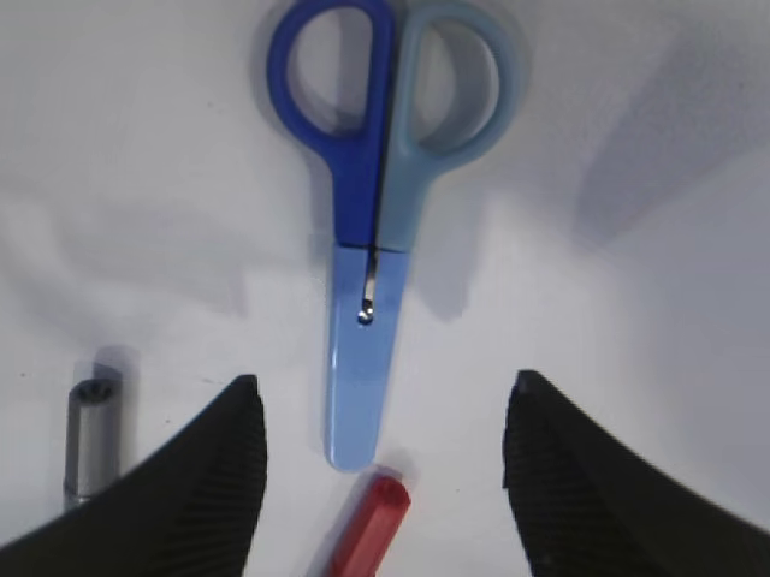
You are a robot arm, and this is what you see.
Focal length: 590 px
**Question:** aligned with the blue scissors handle at (351, 155) within 2.2 cm? (yes/no)
**Answer:** No.

**Question:** How far forward along the gripper's pointing direction does the blue scissors handle at (351, 155) sit relative to the gripper's fingertips in cm? Roughly is fine.
**Answer:** 3 cm.

